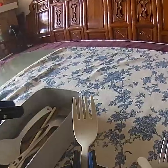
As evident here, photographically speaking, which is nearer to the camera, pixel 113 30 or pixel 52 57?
pixel 52 57

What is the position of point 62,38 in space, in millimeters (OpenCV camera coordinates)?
(-237, -533, 1660)

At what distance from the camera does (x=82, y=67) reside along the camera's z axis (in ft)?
1.76

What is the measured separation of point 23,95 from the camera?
1.472 feet

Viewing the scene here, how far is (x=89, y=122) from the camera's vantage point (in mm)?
145

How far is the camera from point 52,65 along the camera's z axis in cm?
61.7

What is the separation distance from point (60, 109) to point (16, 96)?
204 millimetres

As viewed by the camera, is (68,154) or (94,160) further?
(68,154)

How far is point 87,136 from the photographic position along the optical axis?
134 millimetres

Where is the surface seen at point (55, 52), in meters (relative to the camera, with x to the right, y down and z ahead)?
(-0.151, -0.175, 0.801)

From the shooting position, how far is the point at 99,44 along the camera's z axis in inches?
47.54

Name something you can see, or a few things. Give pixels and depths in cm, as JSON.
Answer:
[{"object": "beige fork", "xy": [84, 134], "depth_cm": 13.6}, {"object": "metal fork", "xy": [167, 151], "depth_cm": 19.4}, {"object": "tray", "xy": [46, 149], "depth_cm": 18.9}]

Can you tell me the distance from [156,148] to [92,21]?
1.40 metres

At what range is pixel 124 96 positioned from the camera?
34.1cm

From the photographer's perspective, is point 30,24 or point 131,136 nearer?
point 131,136

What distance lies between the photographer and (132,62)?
506 millimetres

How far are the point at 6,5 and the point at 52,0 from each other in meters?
0.68

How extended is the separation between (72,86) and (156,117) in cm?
24.7
